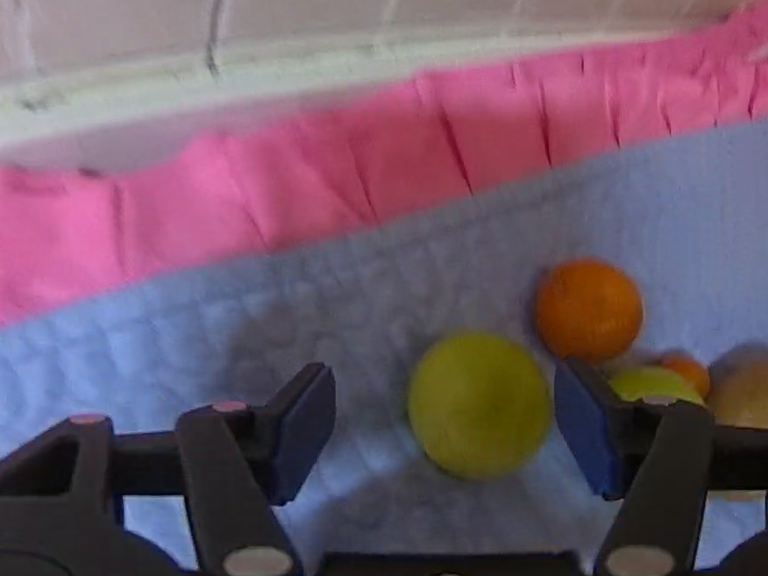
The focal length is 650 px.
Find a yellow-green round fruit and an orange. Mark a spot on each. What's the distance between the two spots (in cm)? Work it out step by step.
Yellow-green round fruit: at (477, 401), depth ≈ 19.0 cm
Orange: at (588, 309), depth ≈ 23.9 cm
Difference in the image plane ≈ 4.8 cm
Depth difference = 23.9 − 19.0 = 4.9 cm
Distance = √(difference in the image plane² + depth difference²) = √(4.8² + 4.9²) = 6.9 cm
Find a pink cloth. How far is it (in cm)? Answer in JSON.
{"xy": [33, 242], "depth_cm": 18.1}
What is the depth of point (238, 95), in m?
0.246
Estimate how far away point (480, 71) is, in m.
0.302
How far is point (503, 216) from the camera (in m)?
0.278
